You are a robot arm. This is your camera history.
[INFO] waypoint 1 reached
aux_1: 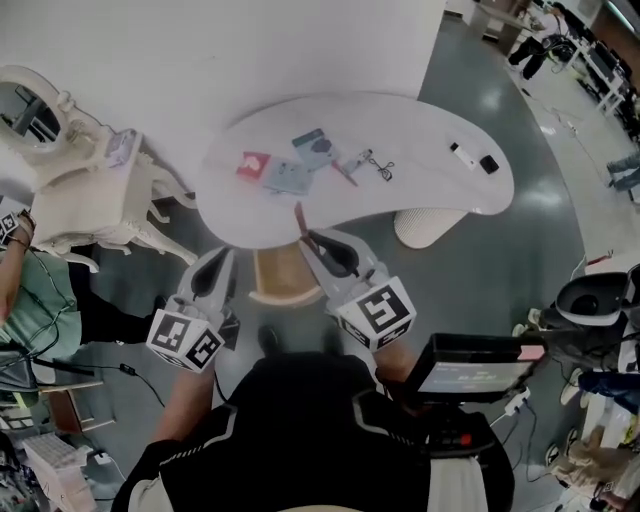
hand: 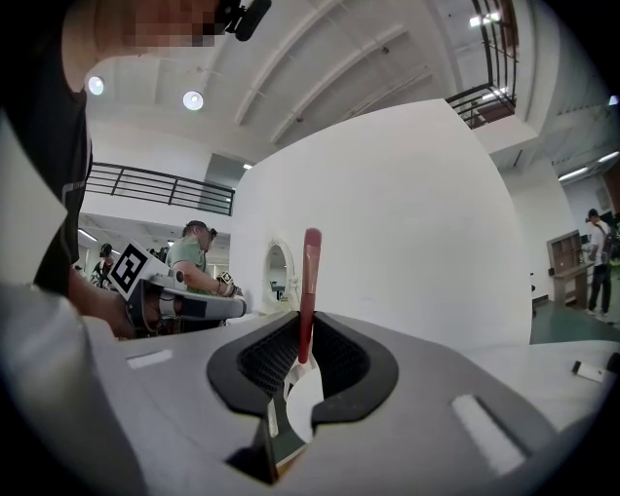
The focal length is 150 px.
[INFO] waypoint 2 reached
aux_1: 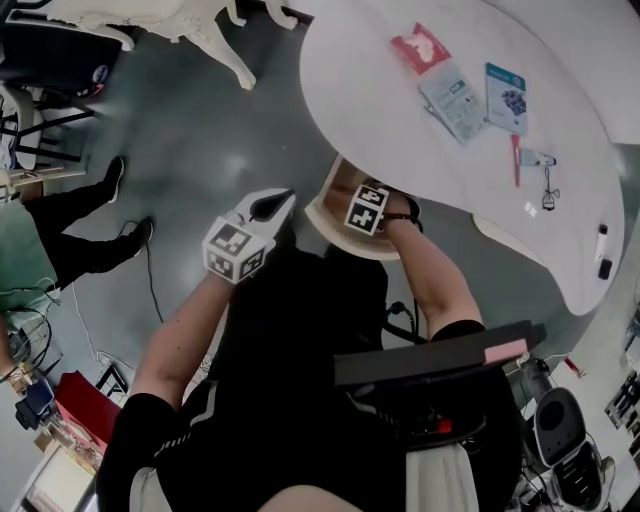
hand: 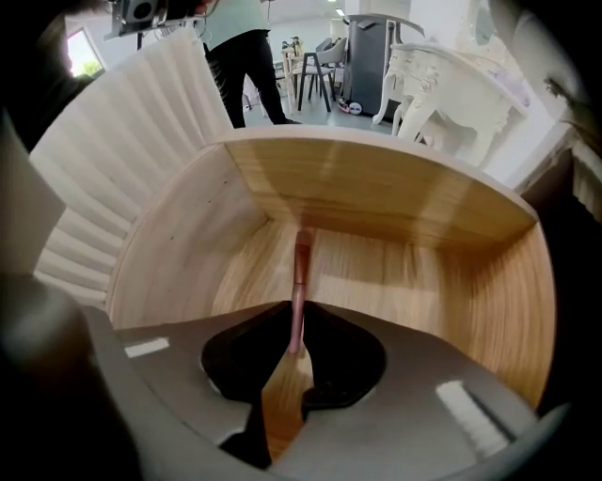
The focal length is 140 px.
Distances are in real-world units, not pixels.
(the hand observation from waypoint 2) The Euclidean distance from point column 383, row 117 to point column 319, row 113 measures 0.71 m.
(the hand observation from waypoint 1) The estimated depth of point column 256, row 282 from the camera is 1.87 m.
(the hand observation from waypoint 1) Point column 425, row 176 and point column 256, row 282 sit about 1.98 m from each other.
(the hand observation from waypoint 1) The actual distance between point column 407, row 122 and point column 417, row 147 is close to 0.21 m.
